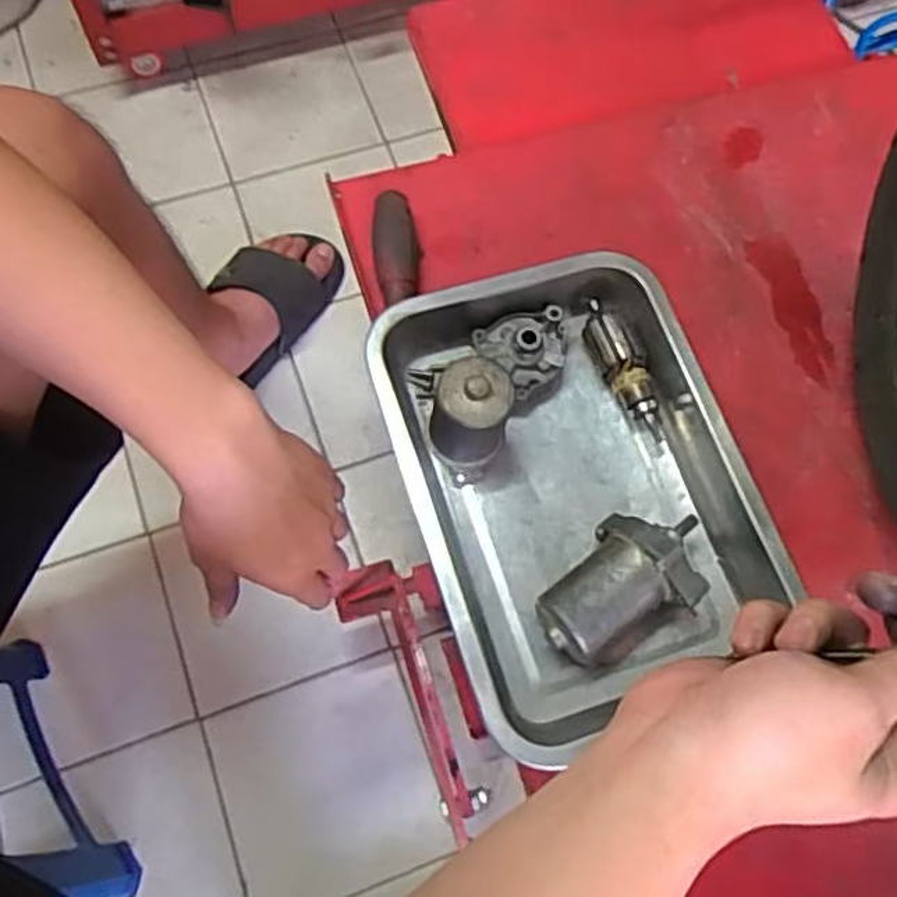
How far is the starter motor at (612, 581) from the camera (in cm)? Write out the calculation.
Endpoints: (543, 632), (698, 523)
True span ≈ 11.9 cm
Span in the image = √((698 − 543)² + (632 − 523)²) = 189 px
Focal length ≈ 850 px
Distance = focal length × true span / span in the image = 850 × 11.9 / 189 = 53.5 cm
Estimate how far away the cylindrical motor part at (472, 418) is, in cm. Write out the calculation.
Endpoints: (490, 359), (457, 482)
True span ≈ 8.3 cm
Span in the image = √((490 − 457)² + (482 − 359)²) = 127 px
Distance = focal length × true span / span in the image = 850 × 8.3 / 127 = 55.6 cm
